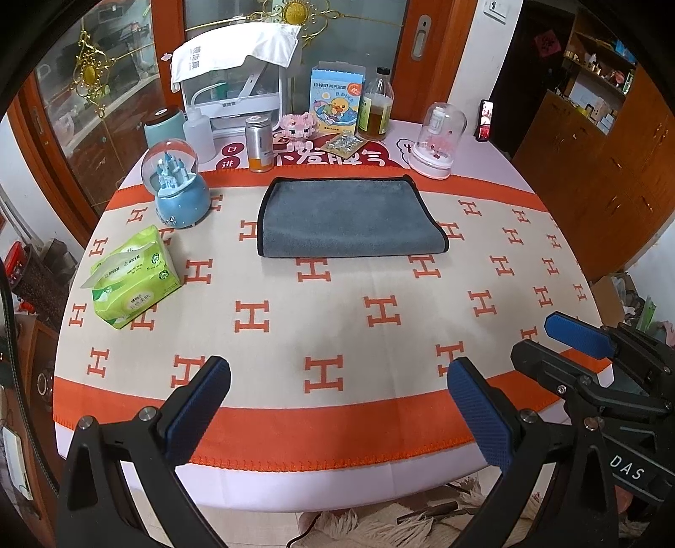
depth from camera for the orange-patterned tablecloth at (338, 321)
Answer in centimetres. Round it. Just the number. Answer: 34
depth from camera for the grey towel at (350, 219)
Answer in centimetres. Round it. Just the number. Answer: 42
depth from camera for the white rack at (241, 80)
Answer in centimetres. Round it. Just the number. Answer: 44
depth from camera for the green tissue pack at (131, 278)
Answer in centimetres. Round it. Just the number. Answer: 27
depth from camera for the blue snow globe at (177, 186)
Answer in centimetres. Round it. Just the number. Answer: 34
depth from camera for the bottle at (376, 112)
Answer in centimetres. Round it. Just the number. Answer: 52
